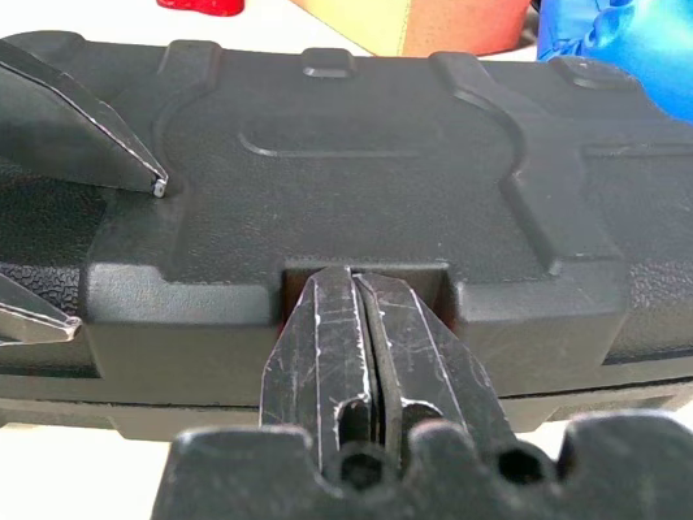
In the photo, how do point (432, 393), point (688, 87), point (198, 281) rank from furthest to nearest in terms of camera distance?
point (688, 87) > point (198, 281) > point (432, 393)

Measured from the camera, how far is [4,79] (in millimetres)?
111

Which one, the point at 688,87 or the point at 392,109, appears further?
the point at 688,87

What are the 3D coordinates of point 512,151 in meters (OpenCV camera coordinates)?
(0.049, -0.032, 0.156)

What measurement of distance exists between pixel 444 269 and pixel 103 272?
7.4cm

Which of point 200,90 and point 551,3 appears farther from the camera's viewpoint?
point 551,3

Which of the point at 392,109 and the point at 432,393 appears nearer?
the point at 432,393

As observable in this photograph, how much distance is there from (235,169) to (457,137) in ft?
0.226

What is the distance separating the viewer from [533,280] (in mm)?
117

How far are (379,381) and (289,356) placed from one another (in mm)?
13

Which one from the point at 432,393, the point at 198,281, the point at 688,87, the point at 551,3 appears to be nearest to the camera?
the point at 432,393

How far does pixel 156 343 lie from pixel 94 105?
0.193ft

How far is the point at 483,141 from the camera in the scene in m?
0.160

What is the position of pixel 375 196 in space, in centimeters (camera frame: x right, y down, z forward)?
(0.7, -1.6, 13.3)

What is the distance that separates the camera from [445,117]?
0.553 ft

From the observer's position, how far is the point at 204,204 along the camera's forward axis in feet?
0.407

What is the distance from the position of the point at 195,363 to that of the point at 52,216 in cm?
4.9

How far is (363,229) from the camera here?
0.123 m

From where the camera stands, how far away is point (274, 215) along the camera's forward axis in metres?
0.123

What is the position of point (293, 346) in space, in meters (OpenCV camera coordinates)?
(-0.008, 0.013, 0.076)

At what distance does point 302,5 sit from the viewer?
348 millimetres

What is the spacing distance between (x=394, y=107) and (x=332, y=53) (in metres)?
0.042

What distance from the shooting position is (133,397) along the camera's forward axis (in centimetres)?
11.8
